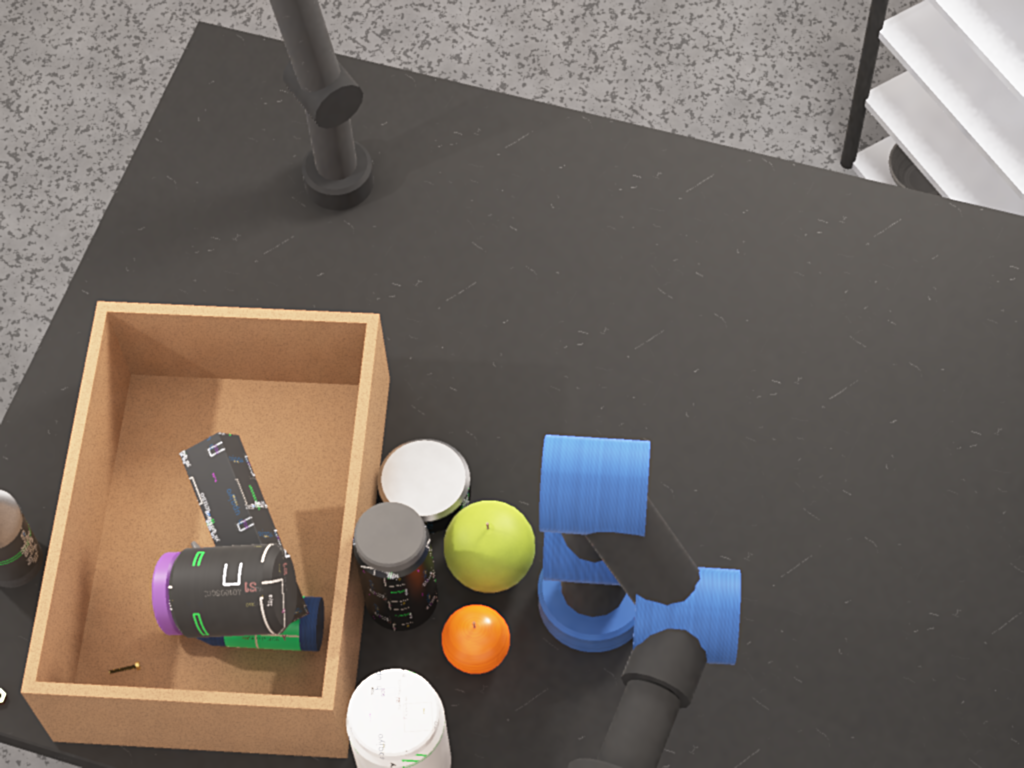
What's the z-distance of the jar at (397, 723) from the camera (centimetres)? 166 cm
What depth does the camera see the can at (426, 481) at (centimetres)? 187 cm
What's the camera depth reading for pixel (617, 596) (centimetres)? 178 cm
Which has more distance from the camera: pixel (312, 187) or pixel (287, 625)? pixel (312, 187)
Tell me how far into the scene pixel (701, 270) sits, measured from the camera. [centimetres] 201 cm
